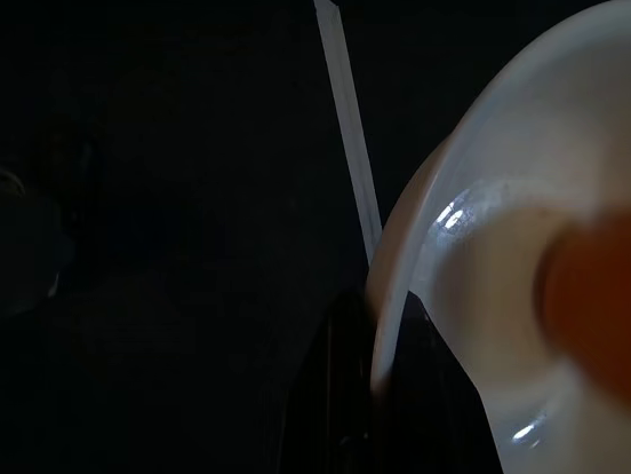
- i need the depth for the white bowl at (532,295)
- 5.4 inches
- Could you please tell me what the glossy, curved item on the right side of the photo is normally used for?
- Holding or serving food
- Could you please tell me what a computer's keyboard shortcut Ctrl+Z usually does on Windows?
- Undoes the last action
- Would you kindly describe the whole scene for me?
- The photo is dim, with a mostly black background. A shiny white bowl fills much of the right side with a blurry orange object in it, and dark gripper parts reach up from the bottom edge. A thin pale strip runs down from the top toward the bowl's rim.
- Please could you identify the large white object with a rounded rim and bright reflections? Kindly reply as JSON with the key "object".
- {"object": "bowl"}
